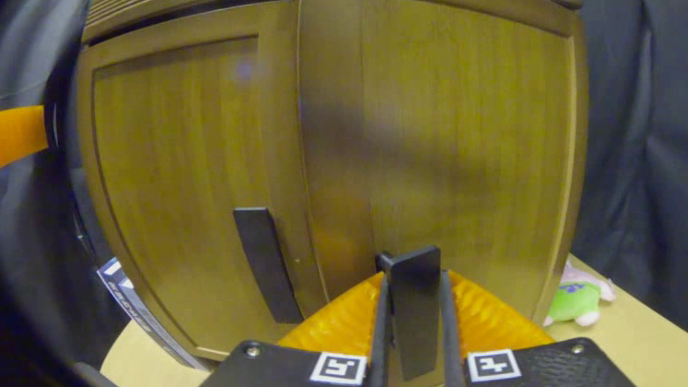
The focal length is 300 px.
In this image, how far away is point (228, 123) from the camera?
21.3 cm

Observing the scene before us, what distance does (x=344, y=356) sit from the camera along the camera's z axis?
0.263 ft

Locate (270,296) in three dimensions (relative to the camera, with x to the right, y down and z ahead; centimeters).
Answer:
(-7.1, 10.7, 25.2)

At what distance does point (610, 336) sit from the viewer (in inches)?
12.84

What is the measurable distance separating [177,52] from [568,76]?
356mm

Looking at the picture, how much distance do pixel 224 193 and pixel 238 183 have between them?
1.8 cm

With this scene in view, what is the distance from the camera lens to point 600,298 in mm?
403

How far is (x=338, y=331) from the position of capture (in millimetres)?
103

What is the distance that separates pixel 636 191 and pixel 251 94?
1210 mm

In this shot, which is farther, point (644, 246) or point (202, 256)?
point (644, 246)

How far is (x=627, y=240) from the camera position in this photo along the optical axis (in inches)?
29.15

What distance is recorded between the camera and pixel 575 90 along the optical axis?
20.2 centimetres

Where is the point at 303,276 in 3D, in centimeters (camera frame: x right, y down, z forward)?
(-4.0, 8.6, 26.0)

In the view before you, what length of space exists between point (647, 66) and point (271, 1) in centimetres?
112.5

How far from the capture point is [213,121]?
21.2cm

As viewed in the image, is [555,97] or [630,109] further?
[630,109]

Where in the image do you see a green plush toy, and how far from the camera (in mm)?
[575,303], 404 mm
